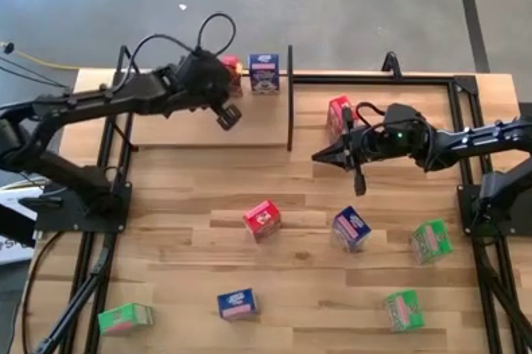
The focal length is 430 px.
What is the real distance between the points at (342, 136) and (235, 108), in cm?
24.1
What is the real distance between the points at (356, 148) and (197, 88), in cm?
33.2
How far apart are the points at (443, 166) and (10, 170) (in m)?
0.774
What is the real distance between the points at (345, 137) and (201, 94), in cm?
31.3
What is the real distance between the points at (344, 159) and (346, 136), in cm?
5.2
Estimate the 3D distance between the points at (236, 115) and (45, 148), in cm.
37.4
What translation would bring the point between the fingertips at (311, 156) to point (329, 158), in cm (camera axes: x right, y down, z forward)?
3.5, 0.2, -1.7
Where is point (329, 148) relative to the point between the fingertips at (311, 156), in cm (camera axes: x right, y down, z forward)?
3.6, -1.7, -1.2
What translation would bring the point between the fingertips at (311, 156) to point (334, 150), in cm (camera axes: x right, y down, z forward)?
4.8, -1.4, -0.8
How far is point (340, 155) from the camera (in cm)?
88.2
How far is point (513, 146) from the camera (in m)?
0.721
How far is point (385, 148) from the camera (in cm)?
86.9
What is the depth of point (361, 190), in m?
0.848
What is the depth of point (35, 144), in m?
0.679
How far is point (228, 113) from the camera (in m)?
0.934
